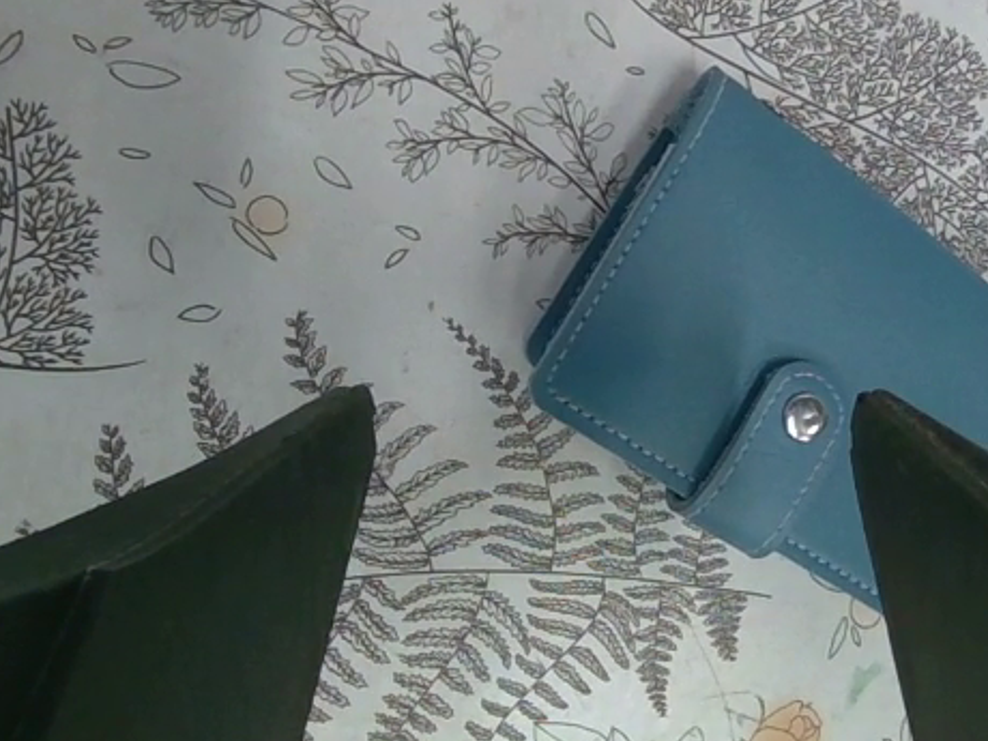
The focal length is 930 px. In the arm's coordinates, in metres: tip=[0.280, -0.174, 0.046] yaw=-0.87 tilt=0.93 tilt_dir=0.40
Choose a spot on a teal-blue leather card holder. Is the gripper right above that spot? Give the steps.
Teal-blue leather card holder: pixel (765, 299)
Spot straight below the gripper: (566, 394)
Offset right in the image ≈ 0.042 m
Offset up in the image ≈ 0.018 m
Image right, in the arm's axes = (cos(yaw), sin(yaw)) = (cos(-0.87), sin(-0.87)) = (0.645, -0.764)
Image up, in the arm's axes = (-sin(yaw), cos(yaw)) = (0.764, 0.645)
Move = offset right × image right + offset up × image up = 0.042 × (0.645, -0.764) + 0.018 × (0.764, 0.645) = (0.041, -0.020) m
Goal = tip + move = (0.280, -0.174) + (0.041, -0.020) = (0.321, -0.194) m
Distance to move = √(0.041² + (-0.020)²) = 0.046 m
Lined up (within 0.02 m)? 0.046 ≥ 0.02, so no
